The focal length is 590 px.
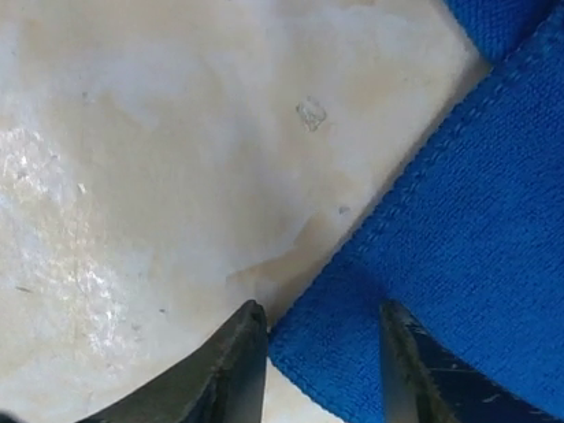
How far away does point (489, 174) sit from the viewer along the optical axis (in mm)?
136

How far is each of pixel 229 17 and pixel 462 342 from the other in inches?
3.92

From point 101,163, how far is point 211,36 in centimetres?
3.8

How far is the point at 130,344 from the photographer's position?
155mm

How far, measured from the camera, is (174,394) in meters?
0.09

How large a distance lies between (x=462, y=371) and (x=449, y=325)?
0.06 meters

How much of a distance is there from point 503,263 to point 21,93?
0.12m

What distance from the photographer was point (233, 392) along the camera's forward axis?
0.305 feet

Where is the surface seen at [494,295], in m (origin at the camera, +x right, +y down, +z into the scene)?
(0.055, 0.022, 0.149)

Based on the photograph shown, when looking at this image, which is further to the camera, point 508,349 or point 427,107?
point 508,349

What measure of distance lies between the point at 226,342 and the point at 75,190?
5.5 cm

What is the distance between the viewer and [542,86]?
12.8 centimetres

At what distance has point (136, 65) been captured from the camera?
0.13 meters

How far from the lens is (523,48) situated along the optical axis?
12.5 centimetres

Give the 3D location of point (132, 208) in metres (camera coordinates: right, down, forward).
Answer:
(-0.035, 0.000, 0.142)

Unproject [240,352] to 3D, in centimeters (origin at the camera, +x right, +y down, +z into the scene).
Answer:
(-0.7, 2.6, 10.8)

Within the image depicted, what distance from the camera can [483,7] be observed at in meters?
0.12

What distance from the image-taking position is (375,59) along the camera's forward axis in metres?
0.13

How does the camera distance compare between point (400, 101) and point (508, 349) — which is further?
point (508, 349)

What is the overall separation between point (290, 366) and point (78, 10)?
0.322ft
